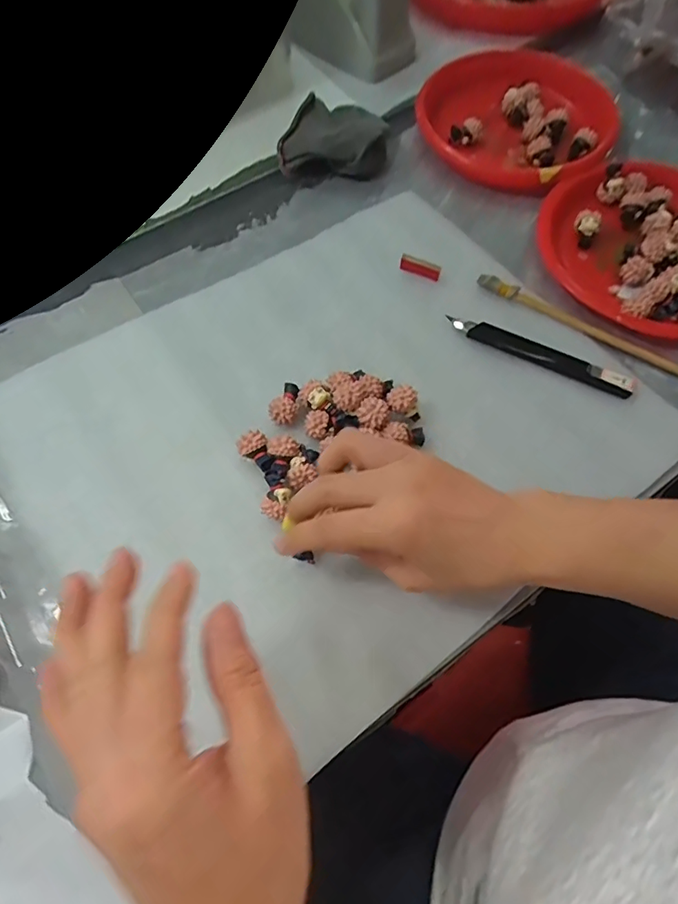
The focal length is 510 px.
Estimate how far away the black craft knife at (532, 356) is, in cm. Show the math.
Opposite edges: (447, 319), (632, 391)
Actual size parallel to the image plane: about 14.6 cm
Apparent size = sqrt((632 - 447)^2 + (391 - 319)^2) = 199 px
Depth = focal length * actual size / apparent size = 510 * 14.6 / 199 = 37.4 cm
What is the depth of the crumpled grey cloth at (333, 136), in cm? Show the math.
Opposite edges: (279, 140), (387, 140)
Actual size parallel to the image plane: about 9.8 cm
Apparent size = 387 - 279 = 108 px
Depth = focal length * actual size / apparent size = 510 * 9.8 / 108 = 46.3 cm
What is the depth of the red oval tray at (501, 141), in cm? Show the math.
Opposite edges: (416, 121), (620, 121)
Actual size parallel to the image plane: about 18.8 cm
Apparent size = 620 - 416 = 204 px
Depth = focal length * actual size / apparent size = 510 * 18.8 / 204 = 47.0 cm
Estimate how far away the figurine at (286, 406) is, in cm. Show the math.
Opposite edges: (285, 382), (285, 425)
Actual size parallel to the image plane: about 3.0 cm
Apparent size = 425 - 382 = 43 px
Depth = focal length * actual size / apparent size = 510 * 3.0 / 43 = 35.6 cm
